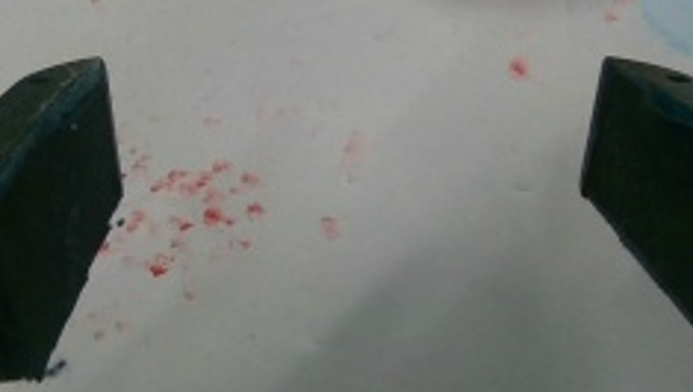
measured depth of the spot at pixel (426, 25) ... 0.16 meters
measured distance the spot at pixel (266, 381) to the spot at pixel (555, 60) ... 0.09 meters
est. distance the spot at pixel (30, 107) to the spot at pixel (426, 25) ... 0.10 meters
